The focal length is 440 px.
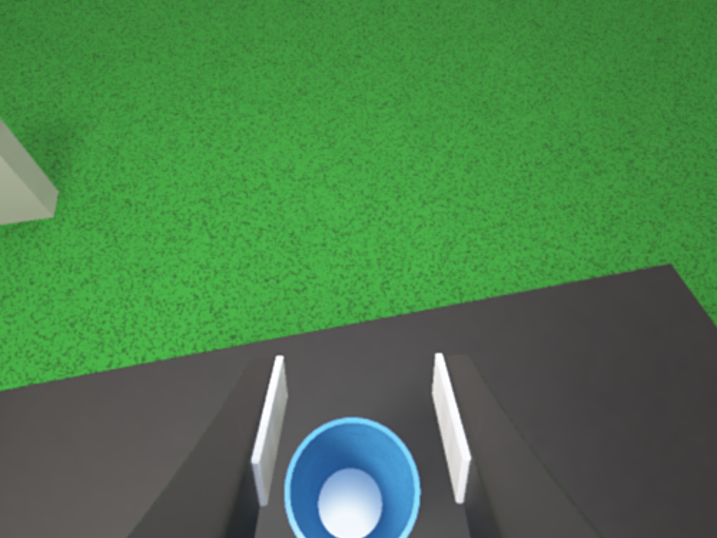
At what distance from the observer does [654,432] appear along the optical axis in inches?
15.60

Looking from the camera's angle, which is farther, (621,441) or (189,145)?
(189,145)

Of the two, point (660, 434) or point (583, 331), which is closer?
point (660, 434)

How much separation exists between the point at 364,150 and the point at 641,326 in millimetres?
1536

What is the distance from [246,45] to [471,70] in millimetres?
1151

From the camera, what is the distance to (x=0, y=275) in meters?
1.48

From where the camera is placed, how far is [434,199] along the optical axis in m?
1.72

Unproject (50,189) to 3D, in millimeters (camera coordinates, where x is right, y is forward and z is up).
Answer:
(-1141, 1630, 295)

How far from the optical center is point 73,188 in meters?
1.70

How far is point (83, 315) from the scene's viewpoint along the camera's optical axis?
1.41 meters

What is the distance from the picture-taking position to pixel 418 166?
181.7 centimetres

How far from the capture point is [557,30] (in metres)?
2.42

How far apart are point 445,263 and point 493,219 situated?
29.0 cm

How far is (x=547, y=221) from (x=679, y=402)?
1.37m

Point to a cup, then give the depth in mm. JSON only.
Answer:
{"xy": [352, 485], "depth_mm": 362}

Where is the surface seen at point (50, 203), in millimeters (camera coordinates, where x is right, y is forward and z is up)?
(-1129, 1613, 239)

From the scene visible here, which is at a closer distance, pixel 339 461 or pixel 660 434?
pixel 339 461

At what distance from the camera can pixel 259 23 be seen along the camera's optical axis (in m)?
2.37
